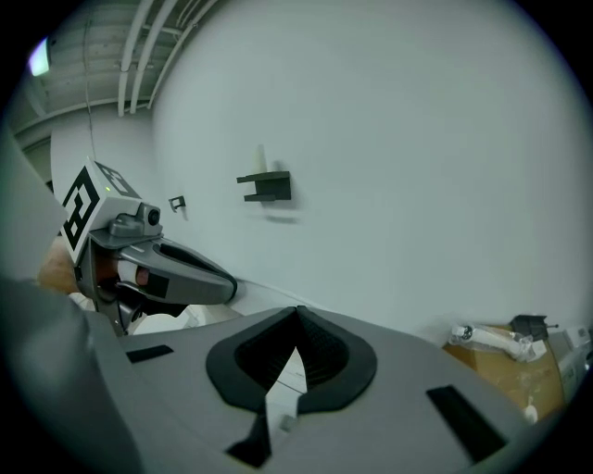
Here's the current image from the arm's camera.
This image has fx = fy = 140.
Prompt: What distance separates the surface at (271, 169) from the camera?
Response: Approximately 18.5 in

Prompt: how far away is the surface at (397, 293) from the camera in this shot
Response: Approximately 15.6 in

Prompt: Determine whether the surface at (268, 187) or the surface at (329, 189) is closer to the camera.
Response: The surface at (329, 189)

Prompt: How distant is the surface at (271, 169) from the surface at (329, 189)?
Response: Approximately 8.9 in

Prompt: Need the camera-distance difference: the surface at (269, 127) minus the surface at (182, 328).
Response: Approximately -5.6 in

